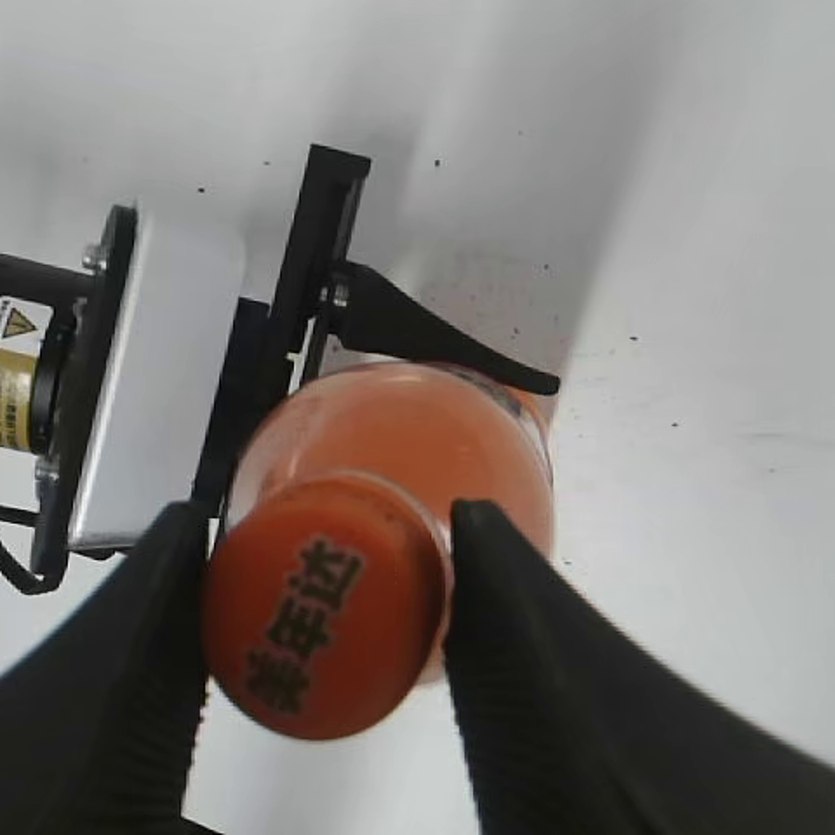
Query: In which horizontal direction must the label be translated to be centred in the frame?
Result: right
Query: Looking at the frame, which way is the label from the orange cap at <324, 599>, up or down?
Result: up
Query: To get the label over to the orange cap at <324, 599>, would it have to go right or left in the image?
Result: right
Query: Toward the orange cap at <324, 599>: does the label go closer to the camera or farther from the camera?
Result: closer
